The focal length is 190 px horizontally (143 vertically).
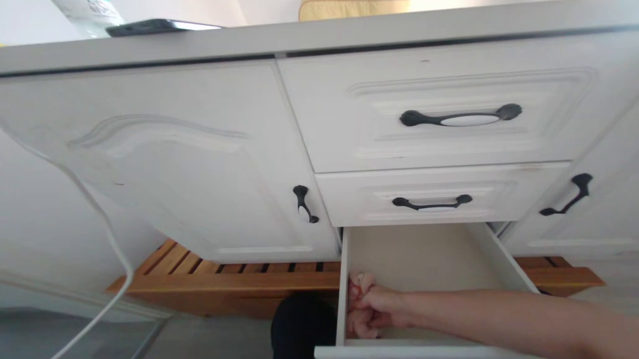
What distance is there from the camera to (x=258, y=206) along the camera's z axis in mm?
420

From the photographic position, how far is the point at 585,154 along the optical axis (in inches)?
8.41

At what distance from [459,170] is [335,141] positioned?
20.1cm

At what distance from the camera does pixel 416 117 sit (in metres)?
0.192

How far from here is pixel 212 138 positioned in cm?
28.3

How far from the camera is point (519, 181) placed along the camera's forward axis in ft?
0.879

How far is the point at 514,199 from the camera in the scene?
0.307m

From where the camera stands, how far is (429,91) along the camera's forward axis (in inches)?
7.02

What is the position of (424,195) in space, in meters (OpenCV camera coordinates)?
(0.189, 0.039, 0.326)

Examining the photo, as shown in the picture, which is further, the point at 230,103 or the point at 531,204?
the point at 531,204

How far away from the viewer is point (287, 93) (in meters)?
0.209

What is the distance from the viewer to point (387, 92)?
0.614 ft

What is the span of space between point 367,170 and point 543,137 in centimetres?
24.2

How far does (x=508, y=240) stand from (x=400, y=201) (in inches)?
14.52

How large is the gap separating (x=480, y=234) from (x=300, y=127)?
56.0cm

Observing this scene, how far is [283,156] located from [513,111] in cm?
30.3

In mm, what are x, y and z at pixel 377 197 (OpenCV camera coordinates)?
(108, 43, 352)

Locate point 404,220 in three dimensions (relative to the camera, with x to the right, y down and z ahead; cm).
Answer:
(18.7, 11.9, 41.7)

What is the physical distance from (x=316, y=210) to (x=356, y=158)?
18.9 centimetres
